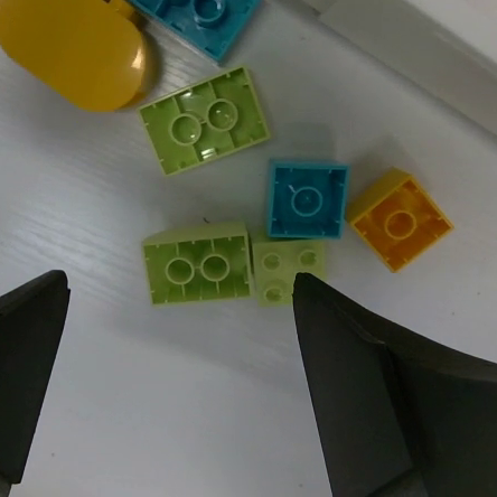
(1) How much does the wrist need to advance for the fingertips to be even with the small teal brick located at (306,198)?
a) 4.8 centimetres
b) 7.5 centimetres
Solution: a
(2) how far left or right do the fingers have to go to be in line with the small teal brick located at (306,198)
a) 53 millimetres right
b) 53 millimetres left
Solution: a
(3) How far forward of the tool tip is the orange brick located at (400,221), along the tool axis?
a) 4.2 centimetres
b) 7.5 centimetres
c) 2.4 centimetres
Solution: a
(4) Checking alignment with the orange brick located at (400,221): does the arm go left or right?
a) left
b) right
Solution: b
